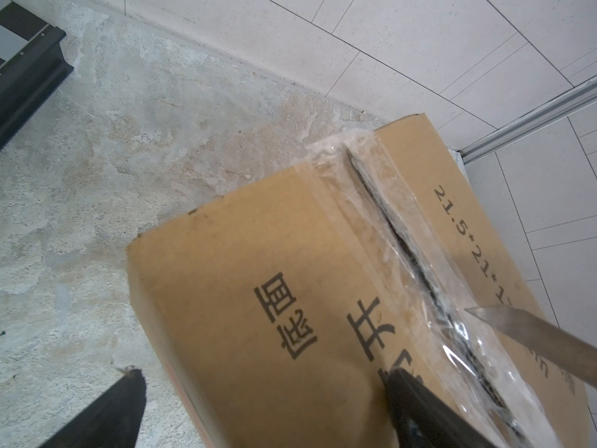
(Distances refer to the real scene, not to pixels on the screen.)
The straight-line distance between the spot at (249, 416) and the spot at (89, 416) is 4.5 centimeters.
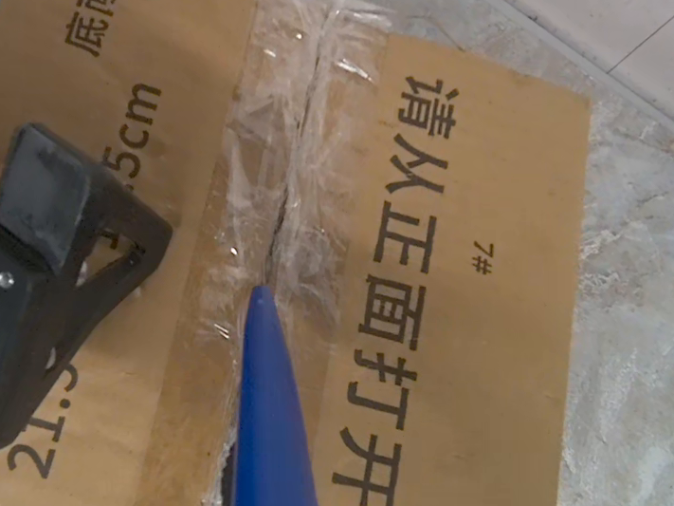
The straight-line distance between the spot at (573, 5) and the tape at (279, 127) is 38.0 centimeters.
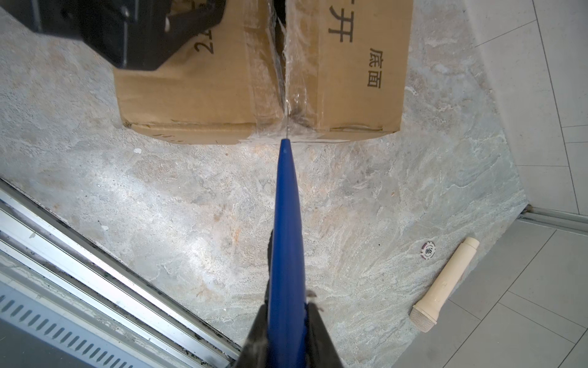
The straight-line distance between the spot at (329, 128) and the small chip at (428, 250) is 46.3 centimeters.
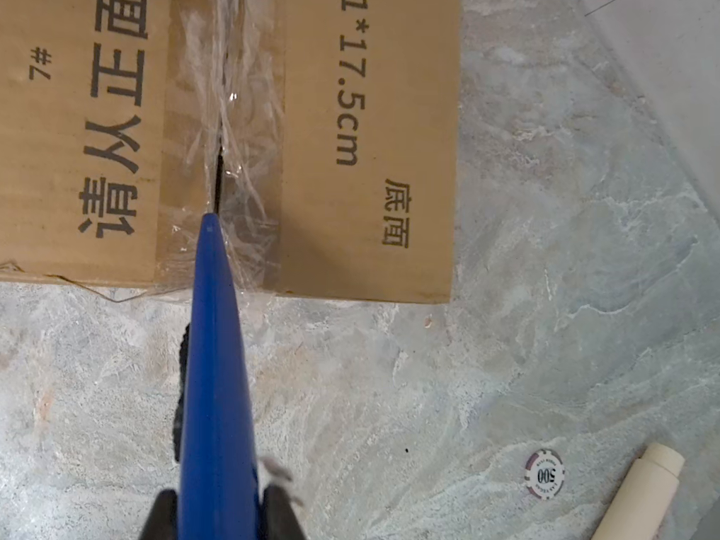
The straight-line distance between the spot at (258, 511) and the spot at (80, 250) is 10.9 centimeters.
